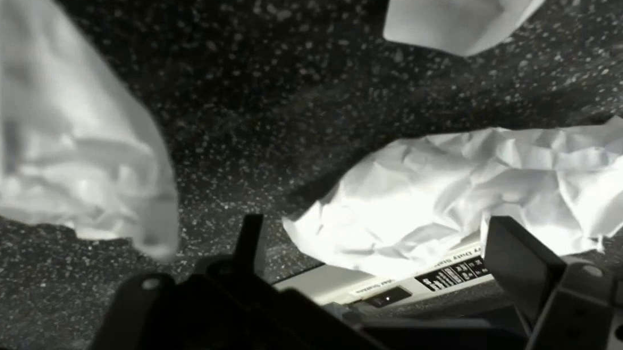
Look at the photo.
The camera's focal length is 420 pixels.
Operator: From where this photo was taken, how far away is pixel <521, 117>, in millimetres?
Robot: 182 millimetres.
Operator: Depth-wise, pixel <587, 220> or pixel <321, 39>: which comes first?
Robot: Pixel <321, 39>.
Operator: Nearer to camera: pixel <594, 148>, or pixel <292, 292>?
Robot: Pixel <292, 292>.
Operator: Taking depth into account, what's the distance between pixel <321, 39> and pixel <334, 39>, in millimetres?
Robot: 4 millimetres.
